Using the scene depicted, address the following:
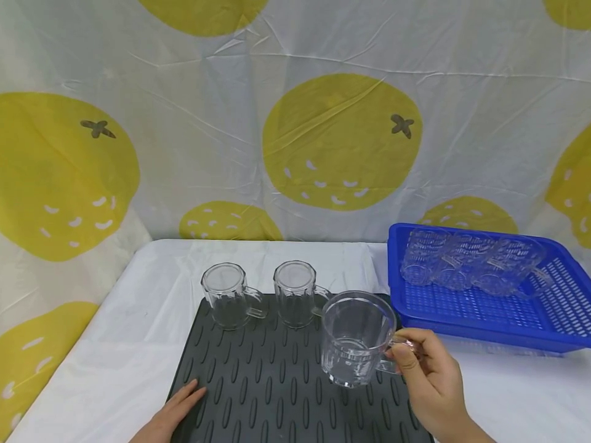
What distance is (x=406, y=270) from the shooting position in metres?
0.64

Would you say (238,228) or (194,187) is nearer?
(194,187)

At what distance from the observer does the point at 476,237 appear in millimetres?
581

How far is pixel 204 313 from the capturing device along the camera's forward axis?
1.897 ft

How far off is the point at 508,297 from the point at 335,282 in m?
0.35

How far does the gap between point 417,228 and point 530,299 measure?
0.898 ft

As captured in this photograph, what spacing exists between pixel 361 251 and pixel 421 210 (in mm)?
182

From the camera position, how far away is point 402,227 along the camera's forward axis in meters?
0.62

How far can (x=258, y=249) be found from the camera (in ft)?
2.42

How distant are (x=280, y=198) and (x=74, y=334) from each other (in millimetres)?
493

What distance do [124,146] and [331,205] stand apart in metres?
0.48

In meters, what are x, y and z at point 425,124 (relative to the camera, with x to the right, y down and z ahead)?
(0.251, -0.207, 0.547)

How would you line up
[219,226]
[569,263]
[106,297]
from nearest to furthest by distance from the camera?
[569,263] → [106,297] → [219,226]

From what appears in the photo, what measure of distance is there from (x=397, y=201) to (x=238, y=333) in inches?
18.26

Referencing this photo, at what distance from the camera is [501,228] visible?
0.69 metres

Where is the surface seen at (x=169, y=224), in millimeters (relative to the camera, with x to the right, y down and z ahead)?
(-334, 10, 773)

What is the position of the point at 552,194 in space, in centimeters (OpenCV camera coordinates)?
(56.4, -6.5, 61.9)

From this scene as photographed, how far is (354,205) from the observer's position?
67.6cm

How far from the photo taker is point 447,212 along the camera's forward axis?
2.326 feet

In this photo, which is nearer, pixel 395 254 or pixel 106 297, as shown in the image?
pixel 395 254

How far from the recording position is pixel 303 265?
518 millimetres

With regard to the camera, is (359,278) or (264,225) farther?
(264,225)

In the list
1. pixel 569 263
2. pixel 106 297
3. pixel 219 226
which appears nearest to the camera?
pixel 569 263
